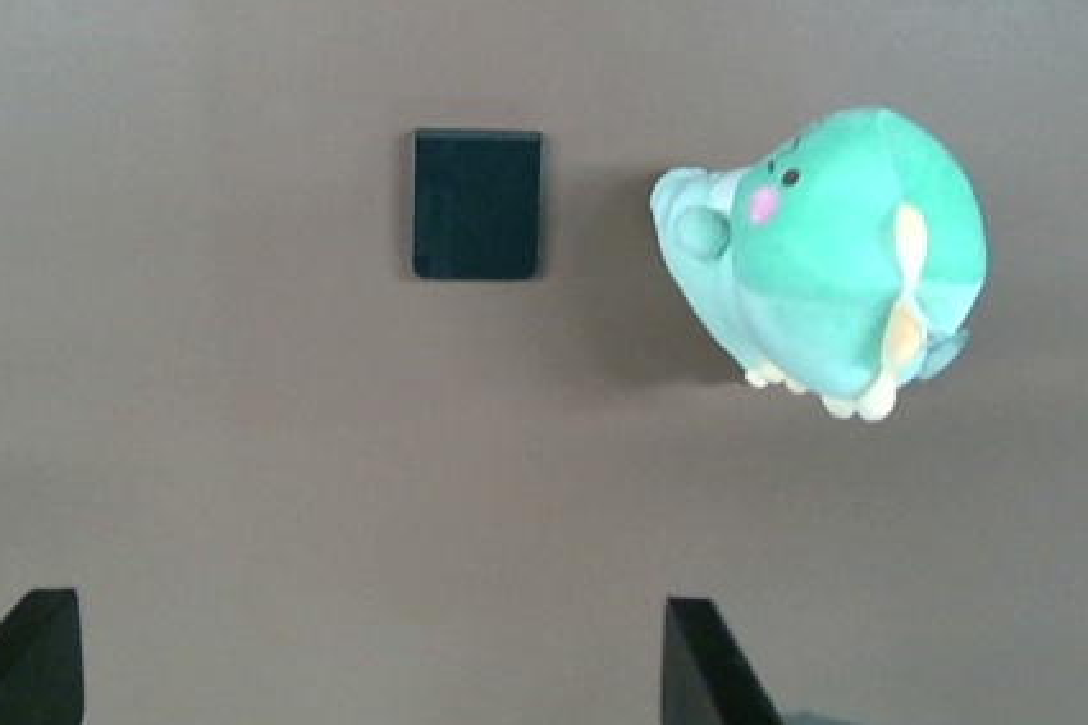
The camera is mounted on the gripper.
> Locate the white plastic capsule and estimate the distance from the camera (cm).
White plastic capsule not visible
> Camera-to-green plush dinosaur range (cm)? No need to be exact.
40 centimeters
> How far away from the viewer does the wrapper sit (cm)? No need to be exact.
Not in the image
